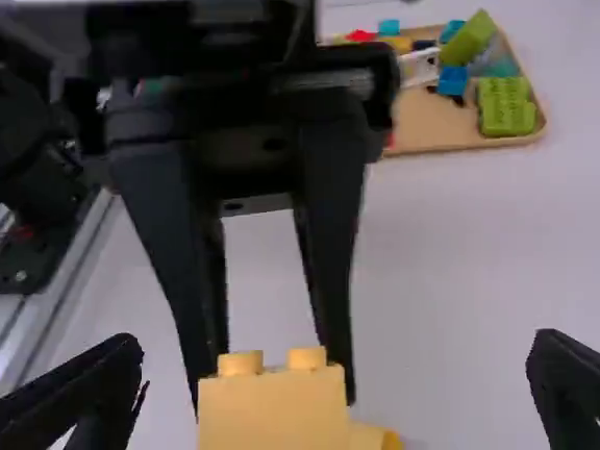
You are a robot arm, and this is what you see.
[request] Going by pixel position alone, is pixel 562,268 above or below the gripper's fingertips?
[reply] above
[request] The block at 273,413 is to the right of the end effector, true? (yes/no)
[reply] no
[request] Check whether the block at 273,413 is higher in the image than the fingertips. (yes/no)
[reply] no
